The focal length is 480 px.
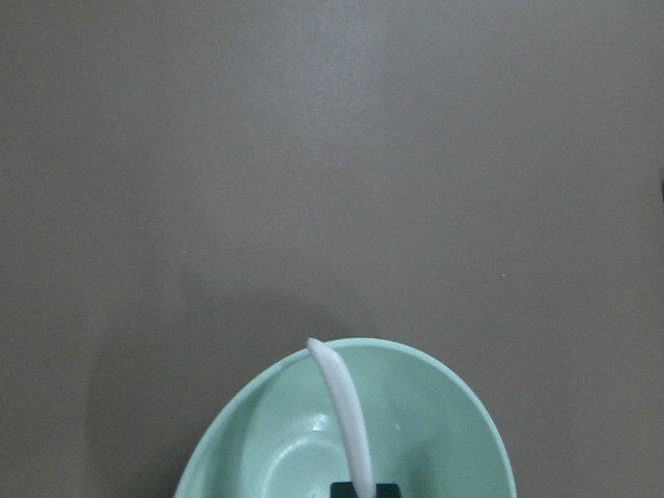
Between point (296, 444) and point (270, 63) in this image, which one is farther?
point (270, 63)

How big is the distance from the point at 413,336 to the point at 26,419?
17.4 cm

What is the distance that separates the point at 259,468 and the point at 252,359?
0.045 m

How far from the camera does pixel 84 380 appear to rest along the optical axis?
19.1 cm

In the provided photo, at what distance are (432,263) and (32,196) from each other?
19.3 cm

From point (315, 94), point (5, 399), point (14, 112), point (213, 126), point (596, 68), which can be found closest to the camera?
point (5, 399)

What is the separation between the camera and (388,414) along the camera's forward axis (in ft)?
0.719

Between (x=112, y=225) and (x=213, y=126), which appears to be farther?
(x=213, y=126)

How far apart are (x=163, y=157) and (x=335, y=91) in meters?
0.101

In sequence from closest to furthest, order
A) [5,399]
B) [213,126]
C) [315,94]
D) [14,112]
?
[5,399]
[14,112]
[213,126]
[315,94]

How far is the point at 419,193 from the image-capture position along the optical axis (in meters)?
0.273

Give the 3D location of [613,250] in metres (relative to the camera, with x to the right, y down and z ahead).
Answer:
(0.192, -0.001, 0.328)

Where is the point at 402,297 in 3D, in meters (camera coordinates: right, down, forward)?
(0.037, 0.024, 0.255)

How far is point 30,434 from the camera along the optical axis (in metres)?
0.180

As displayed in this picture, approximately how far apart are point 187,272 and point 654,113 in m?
0.381

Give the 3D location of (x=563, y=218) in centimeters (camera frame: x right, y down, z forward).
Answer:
(15.1, -2.2, 31.5)

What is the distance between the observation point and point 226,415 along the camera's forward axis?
6.11 inches

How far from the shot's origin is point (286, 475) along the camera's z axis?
0.210 metres

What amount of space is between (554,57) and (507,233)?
148mm

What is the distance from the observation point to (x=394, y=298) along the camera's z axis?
0.253 meters

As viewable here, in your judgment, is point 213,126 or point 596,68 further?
point 596,68

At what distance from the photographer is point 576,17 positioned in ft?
1.198

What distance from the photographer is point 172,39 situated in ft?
0.764
